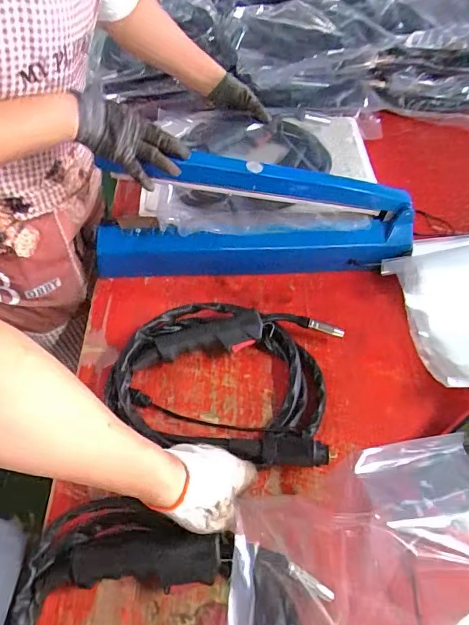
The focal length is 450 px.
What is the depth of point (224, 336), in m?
0.601
